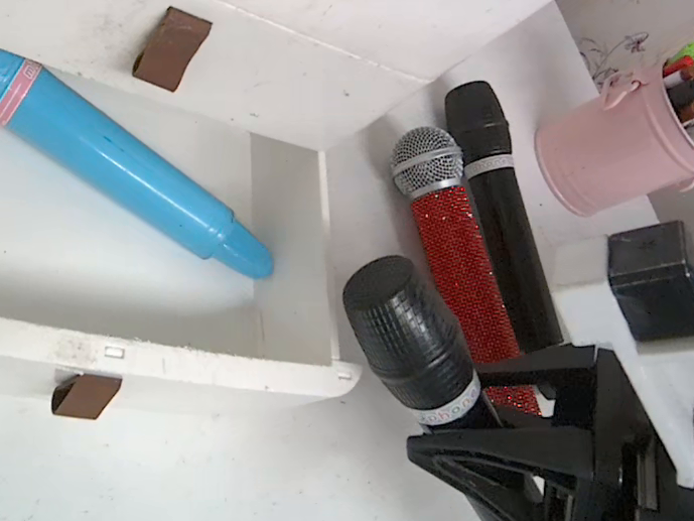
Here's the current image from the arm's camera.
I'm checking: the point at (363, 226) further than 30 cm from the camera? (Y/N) Y.
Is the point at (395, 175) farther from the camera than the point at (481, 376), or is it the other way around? The point at (395, 175).
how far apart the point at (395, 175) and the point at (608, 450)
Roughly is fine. ~25 cm.
